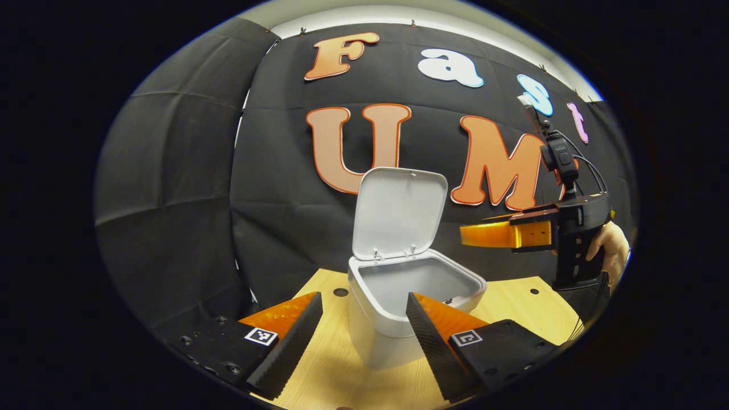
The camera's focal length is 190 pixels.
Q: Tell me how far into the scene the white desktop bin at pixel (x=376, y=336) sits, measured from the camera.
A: 0.215m
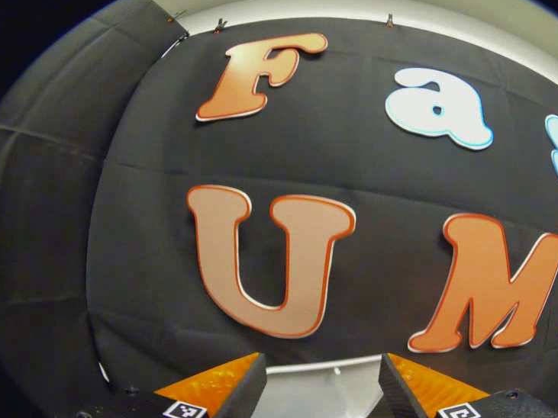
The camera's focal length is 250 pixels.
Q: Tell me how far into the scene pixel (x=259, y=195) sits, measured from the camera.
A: 0.459m
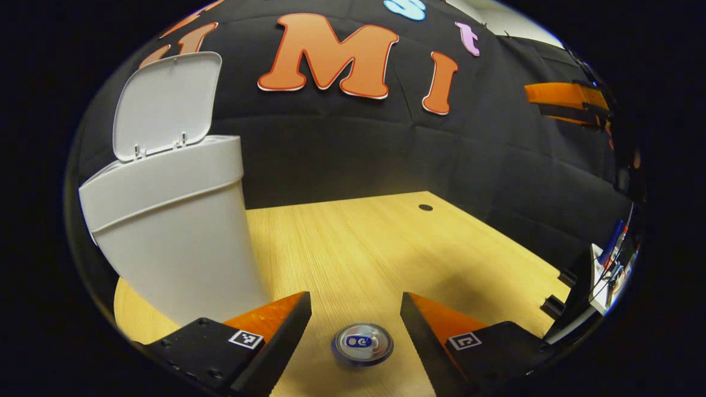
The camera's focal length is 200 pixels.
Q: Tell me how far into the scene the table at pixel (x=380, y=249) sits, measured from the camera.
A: 0.478m
